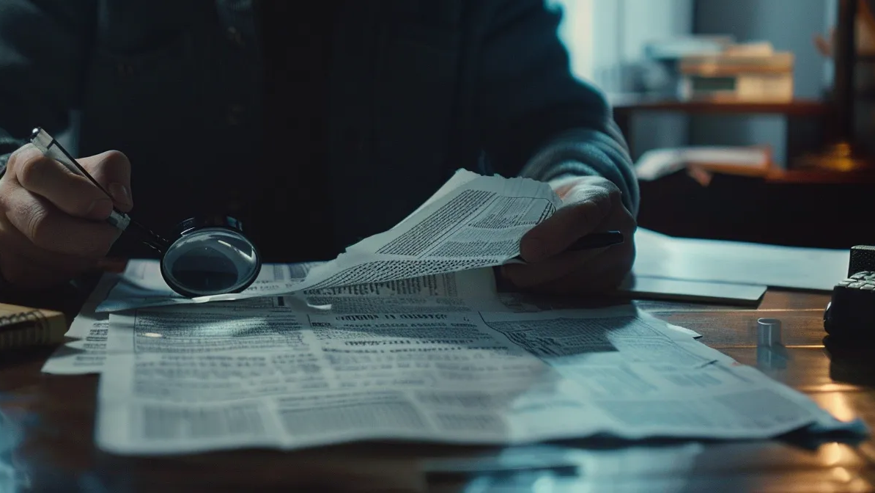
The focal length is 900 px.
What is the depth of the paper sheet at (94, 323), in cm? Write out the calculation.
Edges: (47, 359), (493, 271)
Physical span: about 34.7 cm
Span in the image = sqrt((493 - 47)^2 + (359 - 271)^2) = 455 px
Distance from the camera = focal length * physical span / span in the image = 900 * 34.7 / 455 = 68.6 cm
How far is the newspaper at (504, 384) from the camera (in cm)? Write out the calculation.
Edges: (99, 403), (819, 408)
Physical span: about 34.6 cm
Span in the image = sqrt((819 - 99)^2 + (408 - 403)^2) = 720 px
Distance from the camera = focal length * physical span / span in the image = 900 * 34.6 / 720 = 43.2 cm
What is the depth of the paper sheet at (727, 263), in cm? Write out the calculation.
Edges: (636, 250), (847, 275)
Physical span: about 21.6 cm
Span in the image = sqrt((847 - 636)^2 + (275 - 250)^2) = 212 px
Distance from the camera = focal length * physical span / span in the image = 900 * 21.6 / 212 = 91.7 cm
